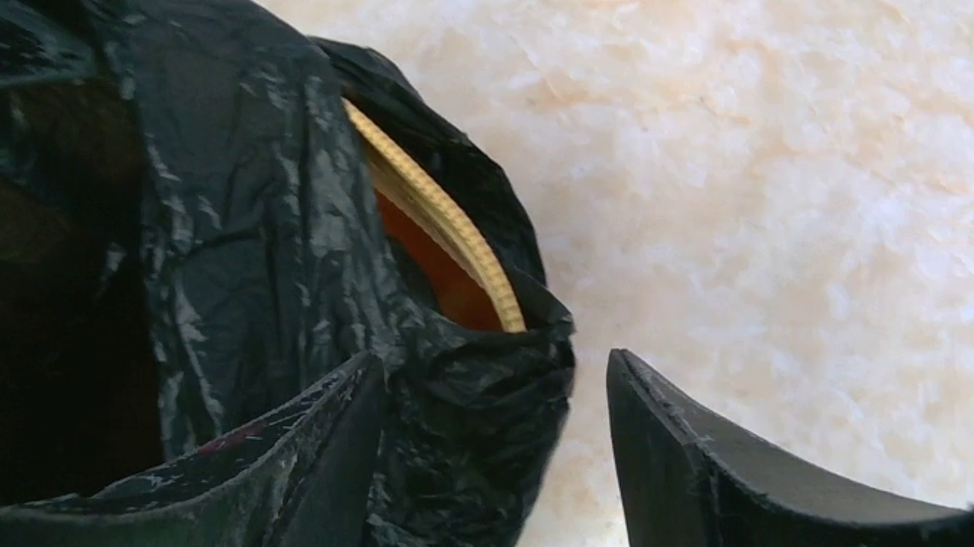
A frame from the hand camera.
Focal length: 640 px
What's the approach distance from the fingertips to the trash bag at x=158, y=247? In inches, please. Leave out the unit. 0.8
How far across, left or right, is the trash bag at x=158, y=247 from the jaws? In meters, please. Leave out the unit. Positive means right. -0.078
